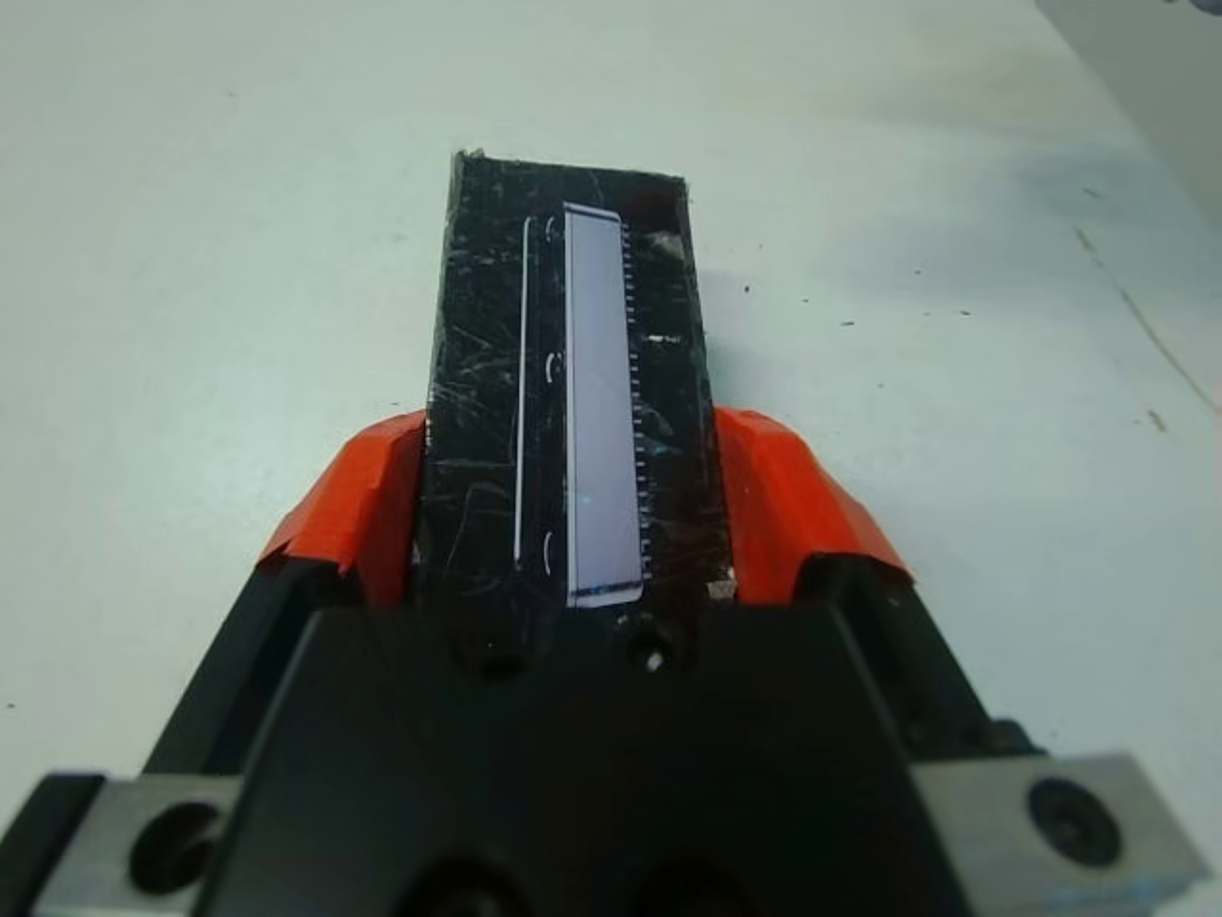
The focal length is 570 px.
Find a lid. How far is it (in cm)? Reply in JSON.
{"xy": [571, 362], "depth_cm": 11.8}
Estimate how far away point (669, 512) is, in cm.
10.6
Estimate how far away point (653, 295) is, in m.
0.128
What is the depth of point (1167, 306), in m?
0.194
